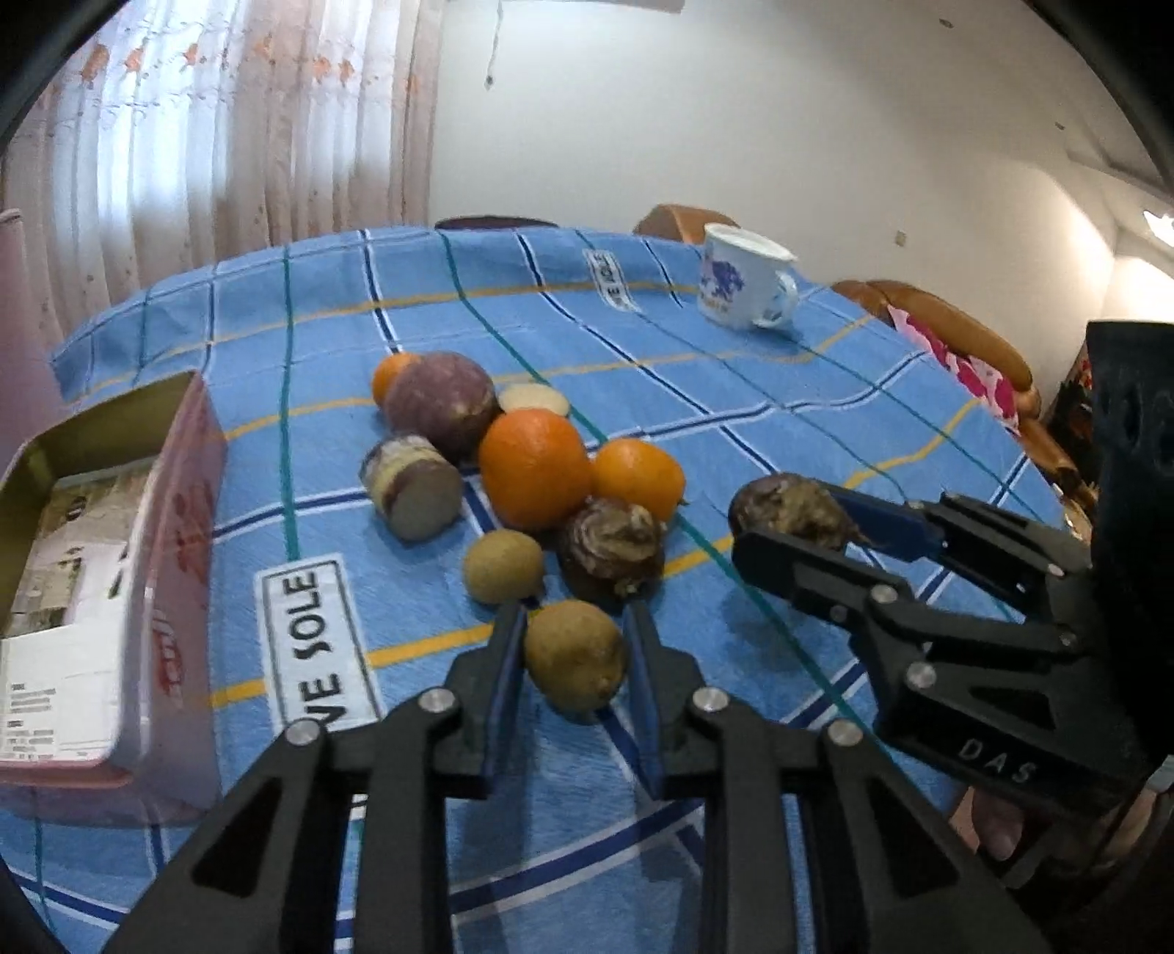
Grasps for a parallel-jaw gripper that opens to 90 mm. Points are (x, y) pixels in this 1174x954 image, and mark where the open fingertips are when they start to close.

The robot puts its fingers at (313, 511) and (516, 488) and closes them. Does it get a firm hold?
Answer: No

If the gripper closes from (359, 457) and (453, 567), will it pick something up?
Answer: Yes

